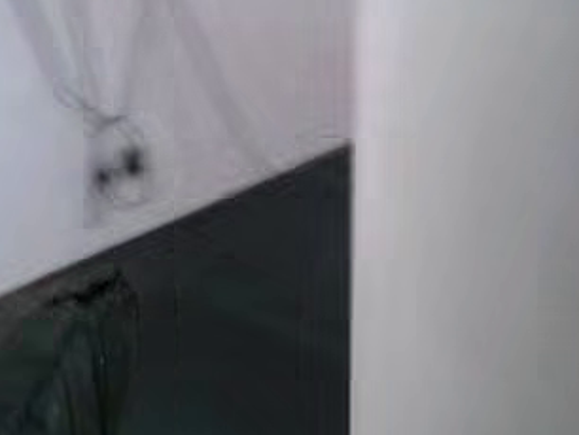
Q1. I'm trying to tell which is farther from the camera, the surface at (439,415) or the surface at (12,335). Answer in a sentence.
A1. That would be the surface at (12,335).

Q2. Could you figure out which of the surface at (87,80) and the surface at (441,333) is farther away? Tell me briefly.
A2. The surface at (87,80), I'd say.

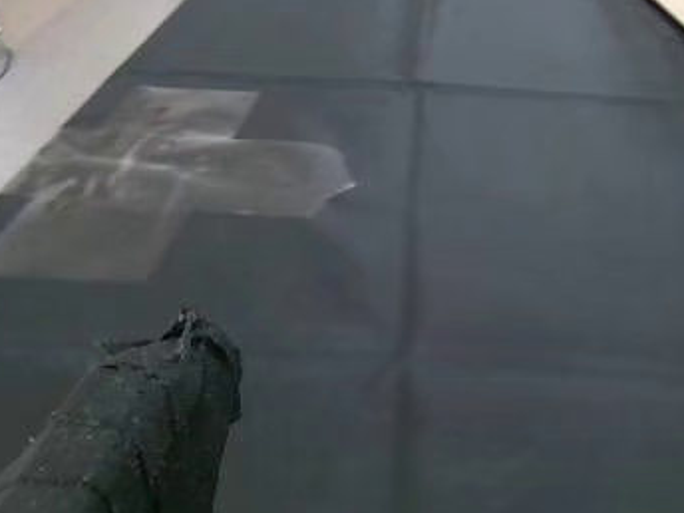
Q3. I'm trying to tell which is farther from the camera, the surface at (665,177) or the surface at (498,323). Answer in a sentence.
A3. That would be the surface at (665,177).

Q4. Could you figure out which of the black cloth located at (454,187) and the surface at (237,18) is farther away? Tell me briefly.
A4. The surface at (237,18), I'd say.

